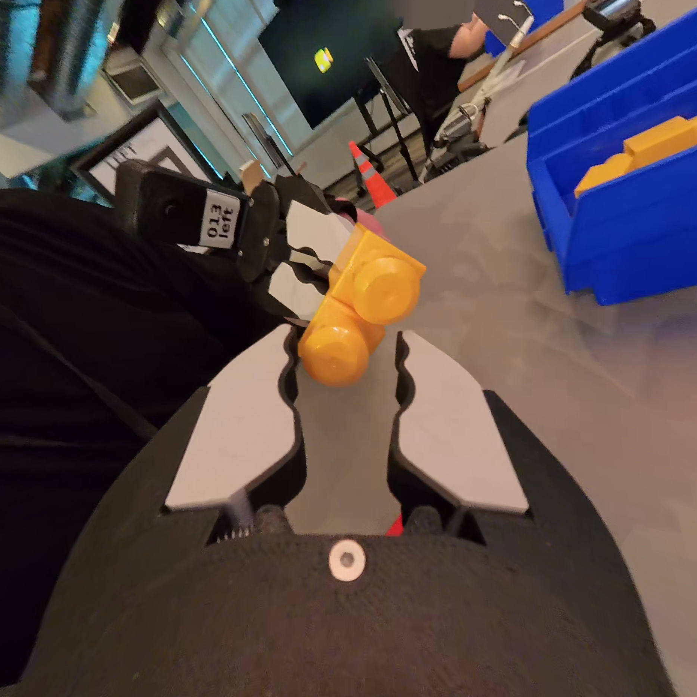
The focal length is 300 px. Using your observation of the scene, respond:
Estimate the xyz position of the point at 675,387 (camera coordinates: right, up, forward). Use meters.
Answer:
(0.186, -0.022, 0.173)

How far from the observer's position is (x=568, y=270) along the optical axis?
21.0 cm

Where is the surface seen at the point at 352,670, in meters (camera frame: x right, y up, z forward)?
(0.001, -0.042, 0.040)

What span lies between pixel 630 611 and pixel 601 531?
0.043 ft

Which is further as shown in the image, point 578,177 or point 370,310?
point 578,177

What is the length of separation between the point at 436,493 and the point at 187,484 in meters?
0.05

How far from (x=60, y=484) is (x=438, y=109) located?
232.0cm

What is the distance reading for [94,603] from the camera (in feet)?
0.16

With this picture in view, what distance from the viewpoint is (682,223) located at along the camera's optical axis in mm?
175

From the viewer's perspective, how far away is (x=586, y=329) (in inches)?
8.90

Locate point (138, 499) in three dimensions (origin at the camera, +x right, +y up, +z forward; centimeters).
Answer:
(-4.4, -3.1, 6.2)

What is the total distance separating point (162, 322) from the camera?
14.34 inches

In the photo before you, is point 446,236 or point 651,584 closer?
point 651,584

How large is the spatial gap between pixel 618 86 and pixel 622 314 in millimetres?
228

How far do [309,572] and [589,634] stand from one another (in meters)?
0.04

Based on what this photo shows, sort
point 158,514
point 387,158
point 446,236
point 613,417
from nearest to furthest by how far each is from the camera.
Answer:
point 158,514, point 613,417, point 446,236, point 387,158

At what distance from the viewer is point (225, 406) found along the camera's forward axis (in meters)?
0.09

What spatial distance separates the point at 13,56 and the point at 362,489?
15.739 ft

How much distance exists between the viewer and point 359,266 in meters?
0.12

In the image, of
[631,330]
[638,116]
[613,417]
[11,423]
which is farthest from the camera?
[638,116]

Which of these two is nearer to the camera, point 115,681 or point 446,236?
point 115,681

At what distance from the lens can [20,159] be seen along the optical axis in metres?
3.35

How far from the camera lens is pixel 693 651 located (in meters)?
0.12
